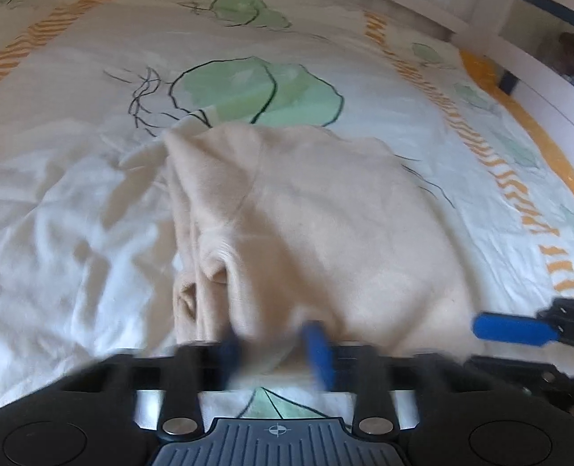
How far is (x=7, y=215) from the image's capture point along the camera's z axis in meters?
0.170

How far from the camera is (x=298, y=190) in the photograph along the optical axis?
0.696 feet

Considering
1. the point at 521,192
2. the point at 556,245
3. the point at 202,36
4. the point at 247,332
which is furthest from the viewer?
the point at 202,36

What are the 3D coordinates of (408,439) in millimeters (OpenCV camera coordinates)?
(24, 40, 52)

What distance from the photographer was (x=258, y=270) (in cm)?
14.6

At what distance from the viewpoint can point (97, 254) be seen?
178 millimetres

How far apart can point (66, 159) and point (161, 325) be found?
0.169 m

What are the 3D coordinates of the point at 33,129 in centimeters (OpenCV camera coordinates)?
(-24.2, -10.5, 23.8)

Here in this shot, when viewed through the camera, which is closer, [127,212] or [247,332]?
[247,332]

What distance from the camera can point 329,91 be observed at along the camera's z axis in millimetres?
450

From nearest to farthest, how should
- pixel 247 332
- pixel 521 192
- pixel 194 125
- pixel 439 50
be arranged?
pixel 247 332 → pixel 194 125 → pixel 521 192 → pixel 439 50

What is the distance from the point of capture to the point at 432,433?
0.173ft

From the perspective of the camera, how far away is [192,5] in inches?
26.82

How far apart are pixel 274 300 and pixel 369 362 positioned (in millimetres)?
59

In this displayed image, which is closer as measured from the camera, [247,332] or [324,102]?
[247,332]

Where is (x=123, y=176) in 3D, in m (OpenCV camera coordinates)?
(-0.123, -0.044, 0.226)

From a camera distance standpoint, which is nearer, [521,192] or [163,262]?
[163,262]

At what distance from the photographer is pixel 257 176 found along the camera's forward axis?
8.36 inches

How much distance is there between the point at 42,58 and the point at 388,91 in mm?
578

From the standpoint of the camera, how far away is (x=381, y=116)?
1.435 feet

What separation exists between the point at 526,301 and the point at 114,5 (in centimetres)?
93.3

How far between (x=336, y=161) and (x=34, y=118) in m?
0.299

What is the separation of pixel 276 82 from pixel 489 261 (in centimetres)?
34.0
